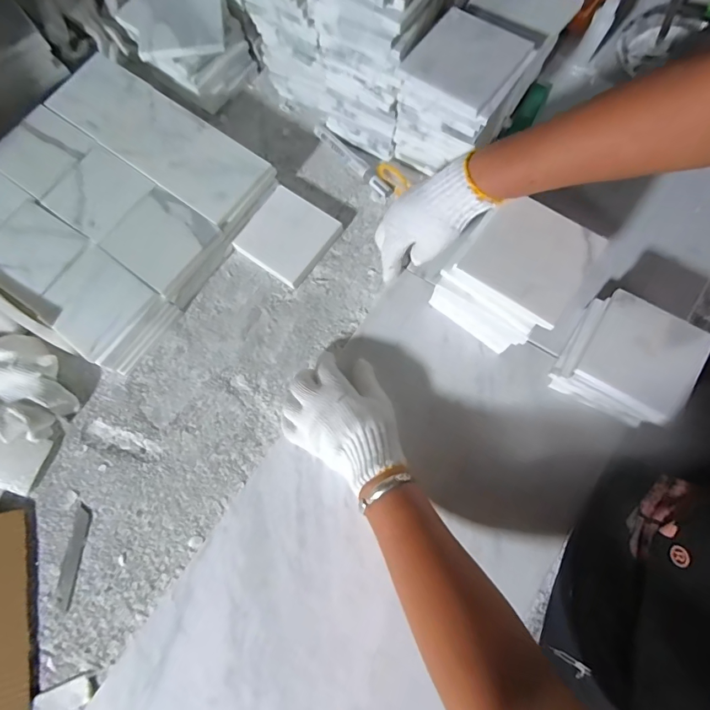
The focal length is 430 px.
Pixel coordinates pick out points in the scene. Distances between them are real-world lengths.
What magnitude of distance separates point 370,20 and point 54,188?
0.408 metres

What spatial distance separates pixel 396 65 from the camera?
1.448 feet

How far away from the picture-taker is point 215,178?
0.507 metres

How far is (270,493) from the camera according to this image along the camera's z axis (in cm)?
46.2

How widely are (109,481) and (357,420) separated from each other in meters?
0.296

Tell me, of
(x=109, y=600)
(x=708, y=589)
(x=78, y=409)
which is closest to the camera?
(x=708, y=589)

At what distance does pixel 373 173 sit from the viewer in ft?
1.819

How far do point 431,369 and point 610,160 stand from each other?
254mm

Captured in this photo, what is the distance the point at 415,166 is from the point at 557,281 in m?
0.268

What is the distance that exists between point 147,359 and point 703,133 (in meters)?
0.558

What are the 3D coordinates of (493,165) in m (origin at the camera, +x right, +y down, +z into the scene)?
(0.119, -0.163, 0.368)

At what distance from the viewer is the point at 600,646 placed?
0.330 meters

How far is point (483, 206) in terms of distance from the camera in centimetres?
39.6

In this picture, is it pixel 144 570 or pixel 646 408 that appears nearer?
pixel 646 408

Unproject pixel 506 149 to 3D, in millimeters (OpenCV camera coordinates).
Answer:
(128, -174, 361)

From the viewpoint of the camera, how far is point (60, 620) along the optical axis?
0.444m

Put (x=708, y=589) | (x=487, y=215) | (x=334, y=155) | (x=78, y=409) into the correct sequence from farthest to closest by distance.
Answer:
(x=334, y=155) > (x=78, y=409) > (x=487, y=215) > (x=708, y=589)

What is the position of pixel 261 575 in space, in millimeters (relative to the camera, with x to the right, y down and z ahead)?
(-96, 225, 436)

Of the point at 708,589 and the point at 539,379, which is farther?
the point at 539,379

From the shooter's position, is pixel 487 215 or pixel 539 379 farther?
pixel 539 379

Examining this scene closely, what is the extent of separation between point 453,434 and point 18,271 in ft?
1.710

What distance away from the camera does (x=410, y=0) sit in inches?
15.62

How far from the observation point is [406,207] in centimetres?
42.5
